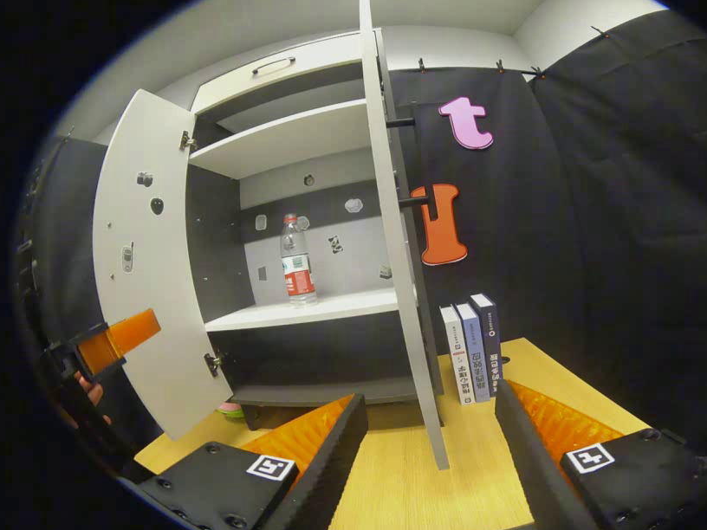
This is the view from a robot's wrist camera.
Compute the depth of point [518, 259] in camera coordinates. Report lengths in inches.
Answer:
34.9
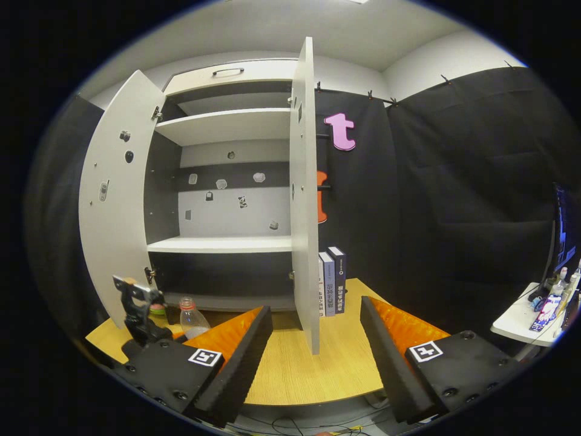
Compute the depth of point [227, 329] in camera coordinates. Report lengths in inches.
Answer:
4.0
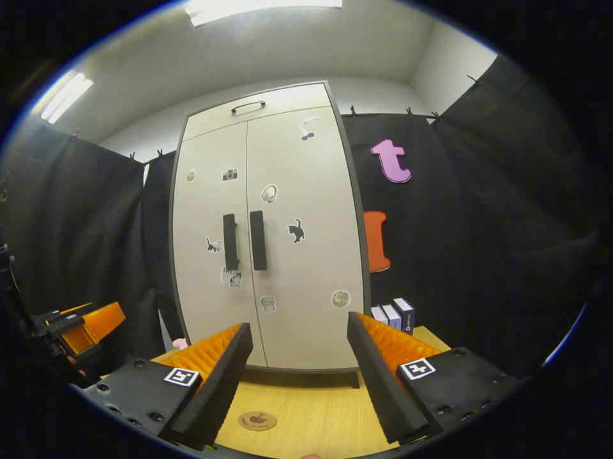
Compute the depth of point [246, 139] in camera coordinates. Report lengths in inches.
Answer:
19.9
